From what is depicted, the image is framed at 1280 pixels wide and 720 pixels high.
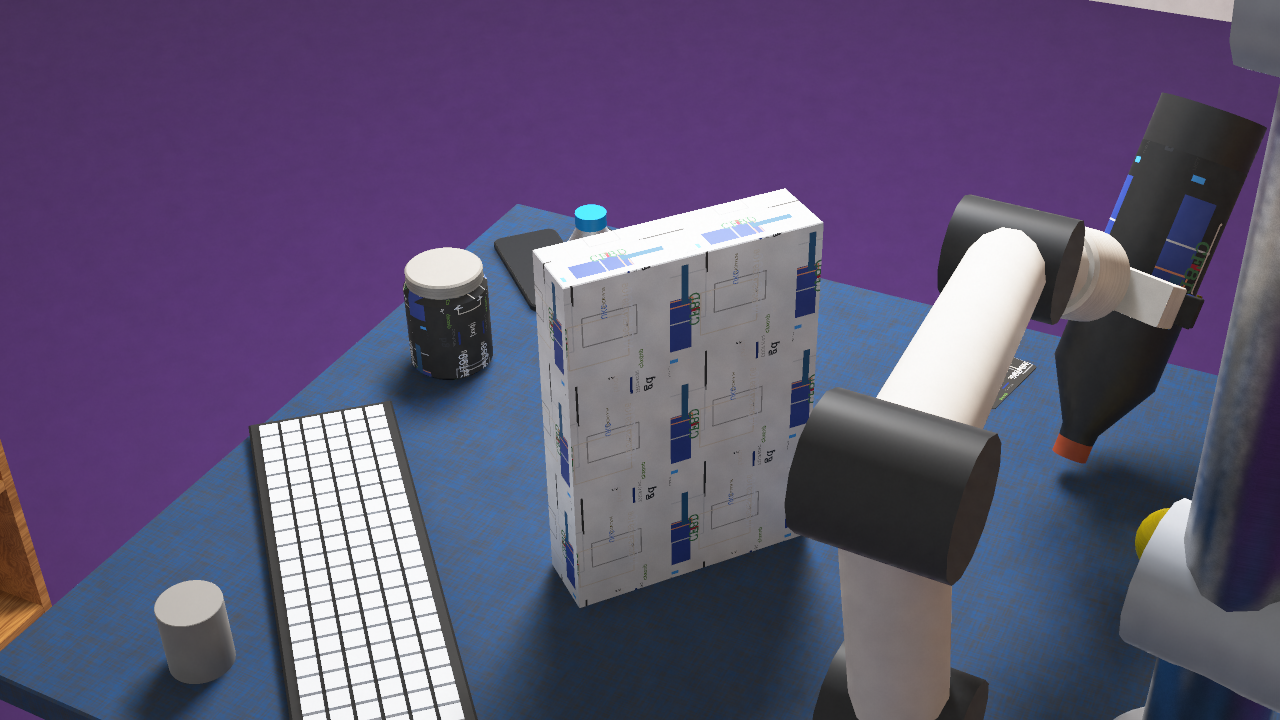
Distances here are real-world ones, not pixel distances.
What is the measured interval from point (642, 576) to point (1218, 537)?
487 mm

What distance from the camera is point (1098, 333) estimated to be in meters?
1.308

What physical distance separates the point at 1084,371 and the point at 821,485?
0.625 meters

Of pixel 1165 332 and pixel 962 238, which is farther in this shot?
pixel 1165 332

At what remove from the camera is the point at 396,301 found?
3166 millimetres

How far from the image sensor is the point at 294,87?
399.3cm

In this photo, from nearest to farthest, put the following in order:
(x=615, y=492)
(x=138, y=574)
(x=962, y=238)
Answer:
1. (x=962, y=238)
2. (x=615, y=492)
3. (x=138, y=574)

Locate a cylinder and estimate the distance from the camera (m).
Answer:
[195, 631], 1.161 m

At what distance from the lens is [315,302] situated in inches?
124.70

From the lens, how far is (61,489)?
8.845ft

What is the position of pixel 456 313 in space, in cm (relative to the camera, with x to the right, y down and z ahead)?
(-16.9, -4.3, 146.1)

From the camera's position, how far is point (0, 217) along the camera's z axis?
347.1 cm

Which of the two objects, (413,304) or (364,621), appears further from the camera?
(413,304)

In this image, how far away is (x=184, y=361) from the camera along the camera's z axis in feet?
9.857

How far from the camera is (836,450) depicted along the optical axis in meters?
0.757

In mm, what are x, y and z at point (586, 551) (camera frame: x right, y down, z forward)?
(-41, 147, 1220)

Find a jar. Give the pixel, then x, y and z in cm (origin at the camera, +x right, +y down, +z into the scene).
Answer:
[448, 313], at (-17.6, -4.3, 145.8)

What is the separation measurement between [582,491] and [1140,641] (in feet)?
1.361

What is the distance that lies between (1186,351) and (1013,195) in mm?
642
